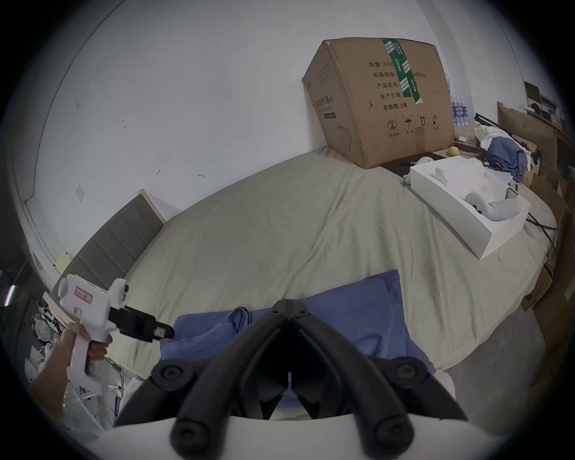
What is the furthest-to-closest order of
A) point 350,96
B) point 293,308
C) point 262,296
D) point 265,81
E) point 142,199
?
point 142,199 > point 265,81 > point 350,96 > point 262,296 > point 293,308

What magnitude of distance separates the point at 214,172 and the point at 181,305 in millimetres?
1043

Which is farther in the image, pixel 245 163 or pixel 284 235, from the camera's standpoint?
pixel 245 163

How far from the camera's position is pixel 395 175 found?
0.462m

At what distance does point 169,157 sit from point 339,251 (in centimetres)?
137.7

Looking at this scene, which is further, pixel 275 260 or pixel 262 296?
pixel 275 260

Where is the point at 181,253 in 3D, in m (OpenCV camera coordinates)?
(-0.426, 0.095, 0.601)

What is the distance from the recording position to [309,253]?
0.350 meters

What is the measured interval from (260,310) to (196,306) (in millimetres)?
188

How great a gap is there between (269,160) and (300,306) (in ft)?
3.868

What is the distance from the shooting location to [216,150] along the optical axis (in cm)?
106.2

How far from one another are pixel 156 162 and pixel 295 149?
110.6 centimetres

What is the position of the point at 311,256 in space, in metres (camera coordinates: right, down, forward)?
(0.049, 0.054, 0.340)

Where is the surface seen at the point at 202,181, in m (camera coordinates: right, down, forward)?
(-0.651, -0.376, 1.183)

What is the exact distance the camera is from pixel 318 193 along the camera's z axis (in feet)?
1.794

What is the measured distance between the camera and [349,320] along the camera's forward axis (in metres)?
0.188

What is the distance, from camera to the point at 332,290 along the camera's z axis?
24.1 cm

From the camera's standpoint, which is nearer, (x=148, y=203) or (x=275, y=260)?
(x=275, y=260)

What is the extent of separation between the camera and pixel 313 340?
0.066 meters

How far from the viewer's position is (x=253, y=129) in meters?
1.003

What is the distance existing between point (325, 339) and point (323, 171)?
711mm

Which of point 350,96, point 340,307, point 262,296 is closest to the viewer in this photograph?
point 340,307

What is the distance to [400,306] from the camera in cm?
17.3
